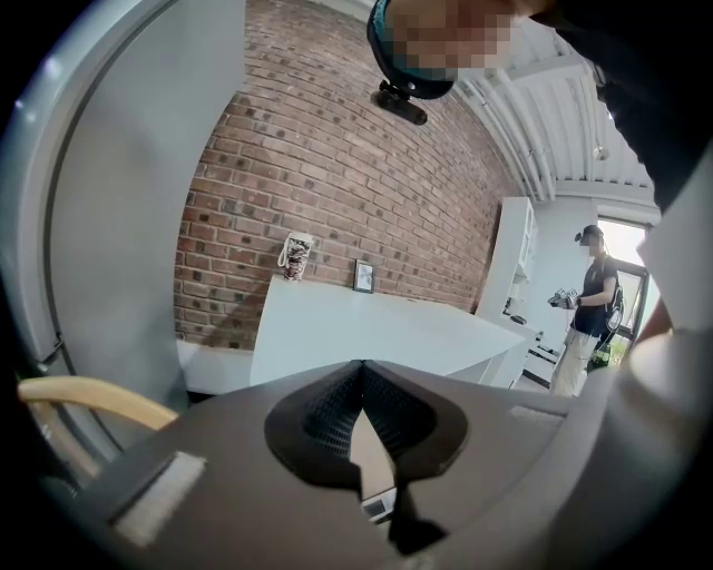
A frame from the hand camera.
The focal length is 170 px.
[INFO] line length the brick wall located at x=333, y=168 to the white counter located at x=367, y=333: 67.2 cm
[INFO] the brick wall located at x=333, y=168 depth from viewpoint: 63.9 cm
[INFO] 3D dist the spot at pixel x=233, y=145 to the spot at pixel x=243, y=204: 24.7 cm
[INFO] the spot at pixel x=233, y=145 depth: 44.5 cm
